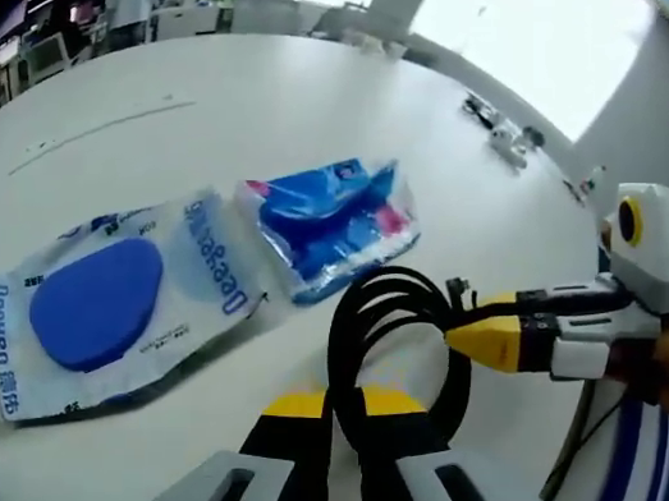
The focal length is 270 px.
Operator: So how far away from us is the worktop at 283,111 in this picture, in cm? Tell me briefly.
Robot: Approximately 32 cm.
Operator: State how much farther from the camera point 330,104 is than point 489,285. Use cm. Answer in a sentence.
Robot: I'd say 13 cm.
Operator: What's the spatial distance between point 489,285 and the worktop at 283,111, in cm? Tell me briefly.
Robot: Just about 32 cm.
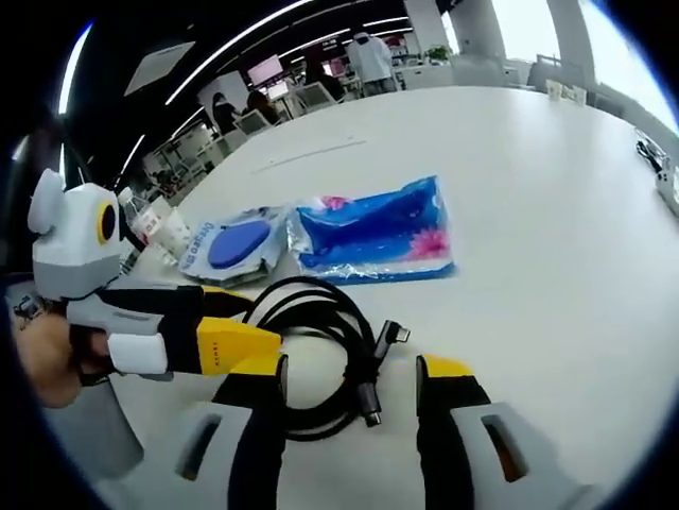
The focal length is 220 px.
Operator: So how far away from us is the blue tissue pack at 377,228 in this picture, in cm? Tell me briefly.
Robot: Approximately 18 cm.
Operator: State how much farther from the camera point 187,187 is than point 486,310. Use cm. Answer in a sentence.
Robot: I'd say 363 cm.
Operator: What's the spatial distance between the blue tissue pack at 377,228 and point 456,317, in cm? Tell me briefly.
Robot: Just about 10 cm.
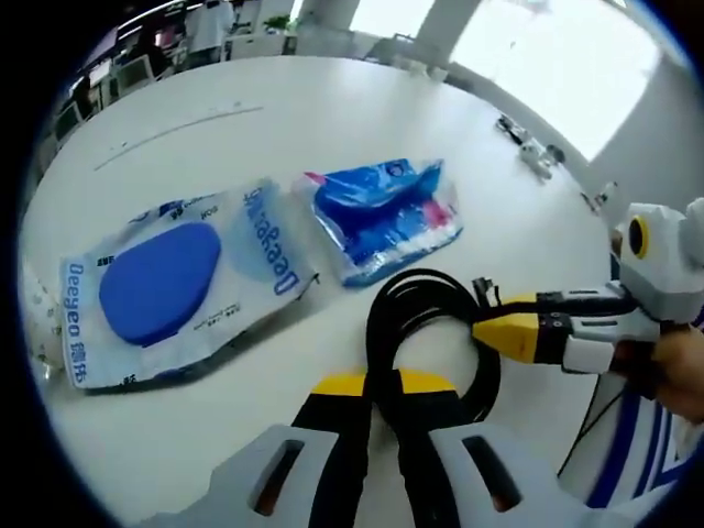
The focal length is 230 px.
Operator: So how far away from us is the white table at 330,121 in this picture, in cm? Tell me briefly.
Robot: Approximately 26 cm.
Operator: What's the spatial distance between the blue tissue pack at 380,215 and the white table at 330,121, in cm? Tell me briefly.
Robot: Just about 19 cm.
